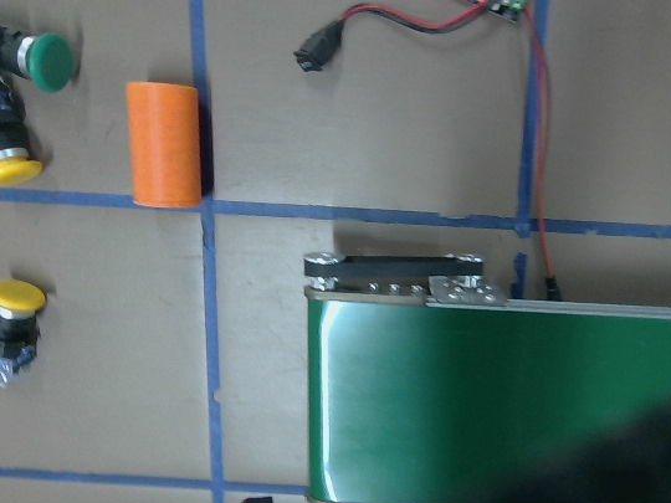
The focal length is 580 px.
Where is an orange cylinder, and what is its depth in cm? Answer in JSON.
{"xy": [162, 108], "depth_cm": 38.6}
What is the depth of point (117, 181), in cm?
44.0
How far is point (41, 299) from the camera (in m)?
0.45
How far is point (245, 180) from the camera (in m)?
0.44
